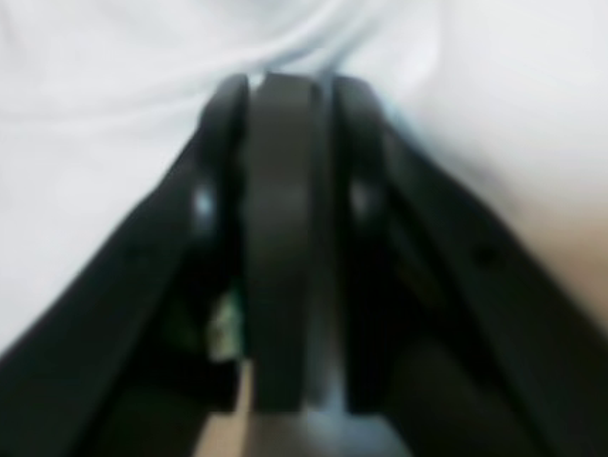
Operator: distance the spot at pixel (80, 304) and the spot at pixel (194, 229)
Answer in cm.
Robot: 1.7 centimetres
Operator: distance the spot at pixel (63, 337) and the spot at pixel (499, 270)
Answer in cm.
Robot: 4.3 centimetres
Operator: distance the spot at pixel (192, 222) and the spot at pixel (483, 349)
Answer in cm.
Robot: 3.6 centimetres
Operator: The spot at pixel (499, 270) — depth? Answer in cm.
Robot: 8.0 centimetres
